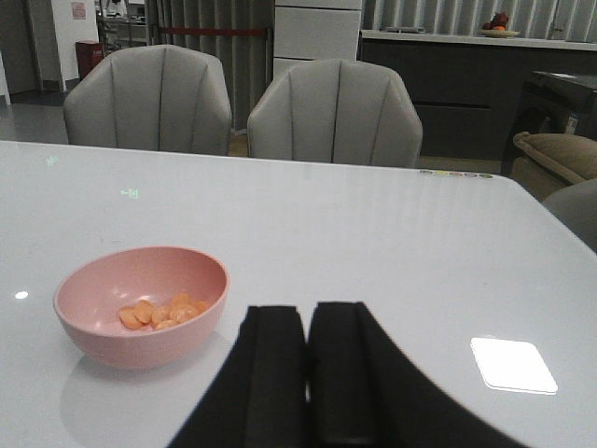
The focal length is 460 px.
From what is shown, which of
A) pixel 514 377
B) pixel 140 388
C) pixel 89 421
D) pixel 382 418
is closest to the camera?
pixel 382 418

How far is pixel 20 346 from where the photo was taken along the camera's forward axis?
0.387 meters

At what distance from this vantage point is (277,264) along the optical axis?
53.6 cm

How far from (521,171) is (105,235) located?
1393 mm

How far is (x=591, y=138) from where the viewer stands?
1538 mm

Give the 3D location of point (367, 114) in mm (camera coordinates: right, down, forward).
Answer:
(199, -276, 1287)

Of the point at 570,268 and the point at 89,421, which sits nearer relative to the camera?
the point at 89,421

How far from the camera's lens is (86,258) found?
0.532 metres

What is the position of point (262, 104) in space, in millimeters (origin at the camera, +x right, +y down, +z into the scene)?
(-91, -298, 1257)

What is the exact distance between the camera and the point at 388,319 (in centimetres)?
44.8

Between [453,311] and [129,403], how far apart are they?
1.024 feet

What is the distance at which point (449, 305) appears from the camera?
47.6cm

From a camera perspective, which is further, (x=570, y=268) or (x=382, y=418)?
(x=570, y=268)

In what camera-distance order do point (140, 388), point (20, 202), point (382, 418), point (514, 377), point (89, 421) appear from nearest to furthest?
point (382, 418), point (89, 421), point (140, 388), point (514, 377), point (20, 202)

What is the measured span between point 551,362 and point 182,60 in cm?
125.0

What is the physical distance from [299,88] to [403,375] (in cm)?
127.6

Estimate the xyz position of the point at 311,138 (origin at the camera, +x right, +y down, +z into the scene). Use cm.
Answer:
(4.4, -21.5, 132.3)

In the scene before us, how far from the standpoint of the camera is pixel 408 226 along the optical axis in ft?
2.144

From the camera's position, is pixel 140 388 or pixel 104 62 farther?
pixel 104 62

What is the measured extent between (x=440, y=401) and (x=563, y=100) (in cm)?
195.4

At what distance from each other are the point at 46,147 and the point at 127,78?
1.643ft

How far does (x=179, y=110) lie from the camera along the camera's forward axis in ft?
4.467

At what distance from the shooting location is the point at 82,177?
77.4 cm
